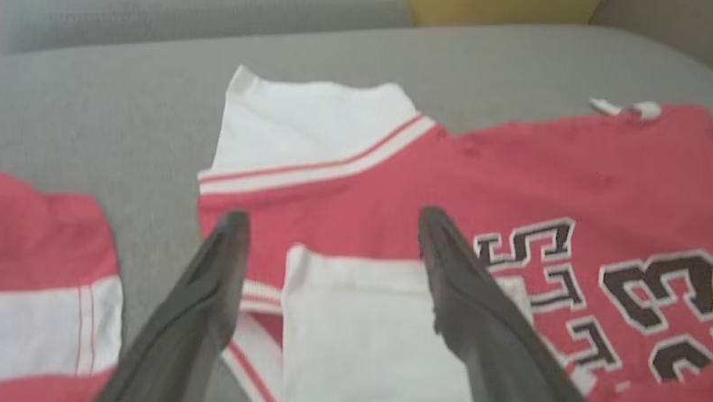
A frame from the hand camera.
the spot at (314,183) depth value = 251 mm
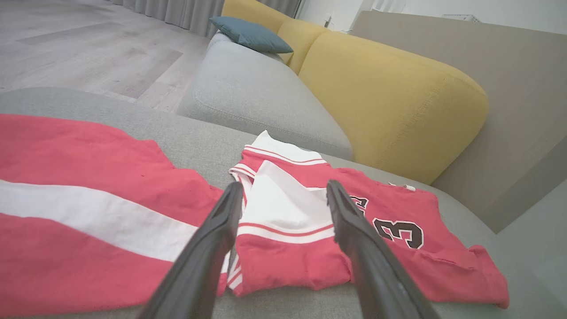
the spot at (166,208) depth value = 196 mm
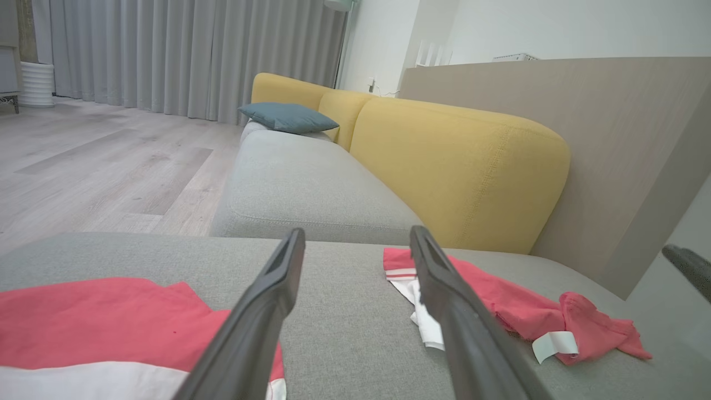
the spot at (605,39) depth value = 918 mm
